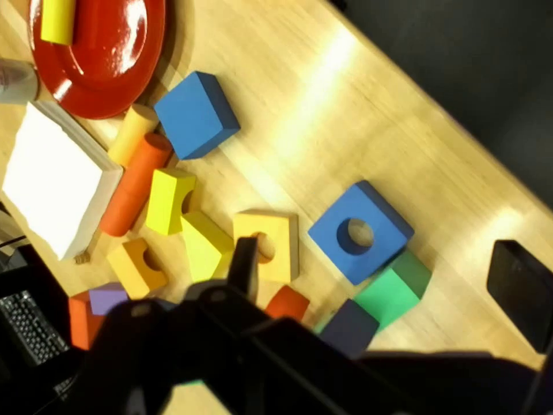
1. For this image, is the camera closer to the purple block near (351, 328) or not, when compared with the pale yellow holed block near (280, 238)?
yes
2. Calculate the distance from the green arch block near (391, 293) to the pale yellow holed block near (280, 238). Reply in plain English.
The vector from the green arch block near (391, 293) to the pale yellow holed block near (280, 238) has a length of 150 millimeters.
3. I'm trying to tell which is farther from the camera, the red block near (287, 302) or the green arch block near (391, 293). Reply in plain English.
Depth comparison of the red block near (287, 302) and the green arch block near (391, 293): the farther is the red block.
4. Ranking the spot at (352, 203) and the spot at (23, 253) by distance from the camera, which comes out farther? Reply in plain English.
In terms of distance to the camera, between the spot at (352, 203) and the spot at (23, 253) the larger belongs to the spot at (23, 253).
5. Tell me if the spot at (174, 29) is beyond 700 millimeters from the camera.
no
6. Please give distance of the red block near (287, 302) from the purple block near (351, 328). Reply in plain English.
Measured point to point, the red block near (287, 302) and the purple block near (351, 328) are 133 millimeters apart.
